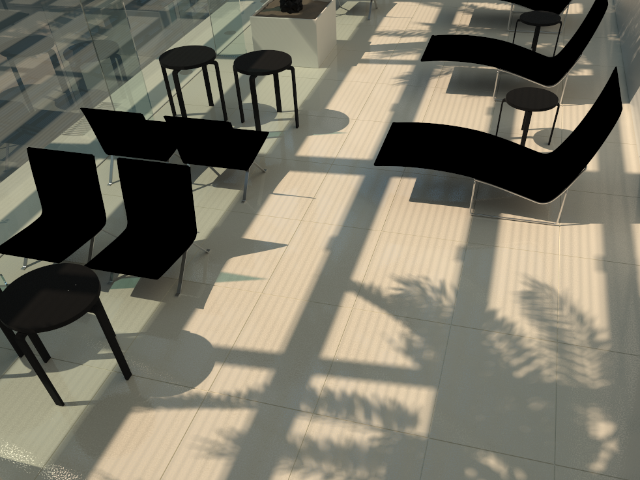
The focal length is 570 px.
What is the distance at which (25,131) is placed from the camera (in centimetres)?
584

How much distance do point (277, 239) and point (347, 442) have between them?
2.43 meters

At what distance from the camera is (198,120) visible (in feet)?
18.8

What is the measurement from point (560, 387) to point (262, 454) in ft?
7.19

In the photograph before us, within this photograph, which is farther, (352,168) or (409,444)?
(352,168)

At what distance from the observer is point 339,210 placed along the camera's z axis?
597cm

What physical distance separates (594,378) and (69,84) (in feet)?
19.1

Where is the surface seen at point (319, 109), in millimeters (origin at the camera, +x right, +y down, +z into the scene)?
(-3, -1664, 7873)

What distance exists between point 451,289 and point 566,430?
1586 millimetres

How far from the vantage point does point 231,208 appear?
240 inches

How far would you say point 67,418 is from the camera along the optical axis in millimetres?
3965

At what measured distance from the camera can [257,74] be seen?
6.88 metres

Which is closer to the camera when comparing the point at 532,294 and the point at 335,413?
the point at 335,413

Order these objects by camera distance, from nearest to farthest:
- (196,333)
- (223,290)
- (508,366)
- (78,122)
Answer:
(508,366) → (196,333) → (223,290) → (78,122)

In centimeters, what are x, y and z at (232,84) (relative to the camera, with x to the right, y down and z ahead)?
(-124, -216, 865)

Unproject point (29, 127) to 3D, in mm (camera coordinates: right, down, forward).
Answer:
(-2844, -1072, 5896)

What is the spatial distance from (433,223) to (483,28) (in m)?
5.55

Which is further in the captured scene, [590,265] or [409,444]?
[590,265]

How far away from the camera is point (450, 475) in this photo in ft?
11.3

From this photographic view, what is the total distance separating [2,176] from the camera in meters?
5.58

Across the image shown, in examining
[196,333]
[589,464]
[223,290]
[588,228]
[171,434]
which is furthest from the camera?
[588,228]

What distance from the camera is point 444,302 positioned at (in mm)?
4773

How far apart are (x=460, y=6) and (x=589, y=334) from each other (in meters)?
8.10
